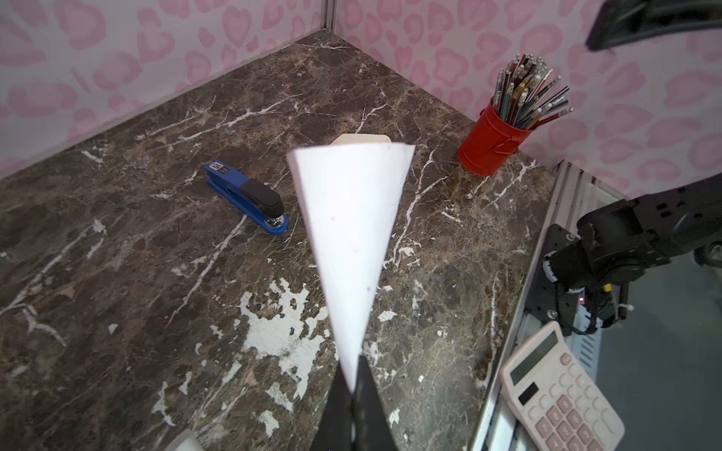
The straight-line distance between the surface at (x=222, y=432) and the surface at (x=575, y=293) is 21 inches.
The z-distance from the camera to the surface at (x=160, y=328) is 12 inches.
Between the surface at (x=470, y=302) and the surface at (x=174, y=305), the lens is nearest to the surface at (x=174, y=305).
The distance from the camera to the surface at (x=416, y=271) comes out to 16 inches.
From the viewpoint of this photo, the surface at (x=575, y=293) is 16 inches away.
